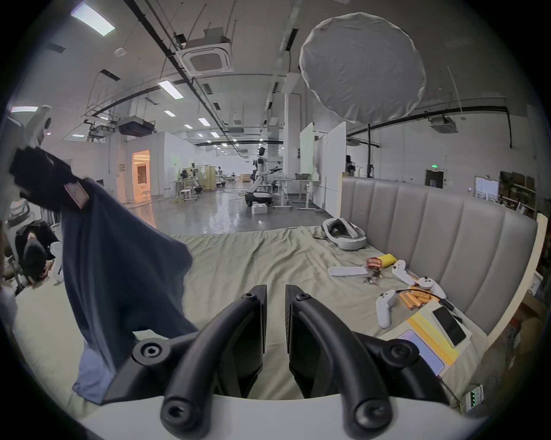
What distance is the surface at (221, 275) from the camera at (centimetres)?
55.2 centimetres.
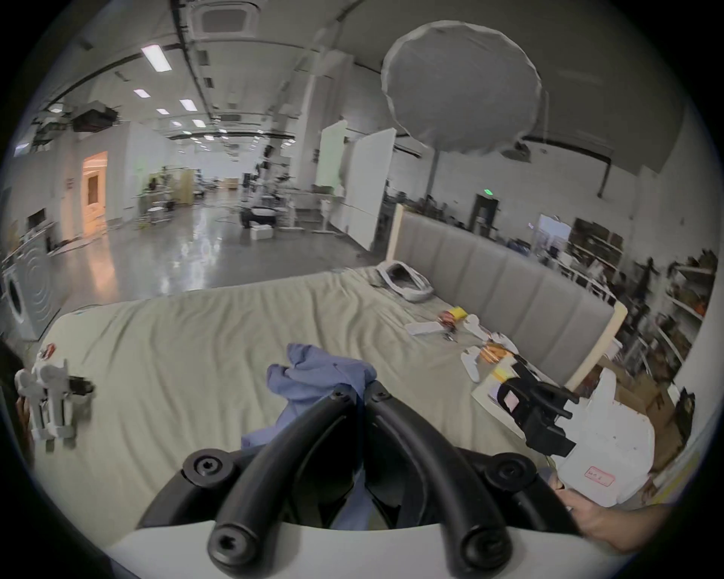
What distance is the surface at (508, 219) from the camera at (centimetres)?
594.0 centimetres.
